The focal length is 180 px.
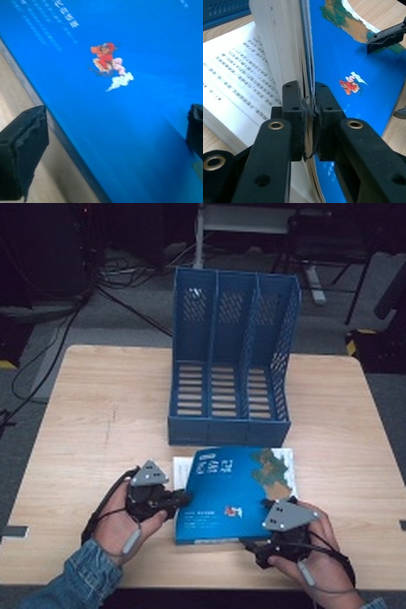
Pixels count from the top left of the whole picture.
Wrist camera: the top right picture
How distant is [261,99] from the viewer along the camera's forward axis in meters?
0.139

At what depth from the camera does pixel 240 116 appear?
0.129 meters

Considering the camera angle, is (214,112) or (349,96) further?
(349,96)

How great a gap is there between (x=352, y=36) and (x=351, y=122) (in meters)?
0.179

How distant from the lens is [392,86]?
8.14 inches

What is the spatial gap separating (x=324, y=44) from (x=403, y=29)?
0.085 meters

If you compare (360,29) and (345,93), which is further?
(360,29)

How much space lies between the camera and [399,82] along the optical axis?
21.6 cm

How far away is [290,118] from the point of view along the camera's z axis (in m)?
0.081

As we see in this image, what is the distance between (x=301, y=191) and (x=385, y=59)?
0.187m

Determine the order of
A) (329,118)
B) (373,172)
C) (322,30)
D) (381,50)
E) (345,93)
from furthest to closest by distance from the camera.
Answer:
(381,50) → (322,30) → (345,93) → (329,118) → (373,172)

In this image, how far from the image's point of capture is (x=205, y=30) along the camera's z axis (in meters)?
0.202

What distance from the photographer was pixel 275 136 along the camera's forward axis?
2.67 inches

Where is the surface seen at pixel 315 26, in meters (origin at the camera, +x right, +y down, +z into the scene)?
(0.013, -0.085, 0.209)

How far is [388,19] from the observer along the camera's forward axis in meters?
0.381

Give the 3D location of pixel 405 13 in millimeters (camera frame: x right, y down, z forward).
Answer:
(228, -200, 431)

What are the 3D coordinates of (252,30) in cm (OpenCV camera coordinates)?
(-5.4, -7.4, 18.4)

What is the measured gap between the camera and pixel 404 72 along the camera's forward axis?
0.230m

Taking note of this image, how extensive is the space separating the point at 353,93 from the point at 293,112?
11.1cm

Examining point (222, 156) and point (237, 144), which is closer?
point (222, 156)

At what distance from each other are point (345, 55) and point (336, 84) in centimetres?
4.6

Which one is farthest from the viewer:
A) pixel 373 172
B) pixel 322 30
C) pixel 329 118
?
pixel 322 30

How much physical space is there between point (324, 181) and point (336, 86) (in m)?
0.086
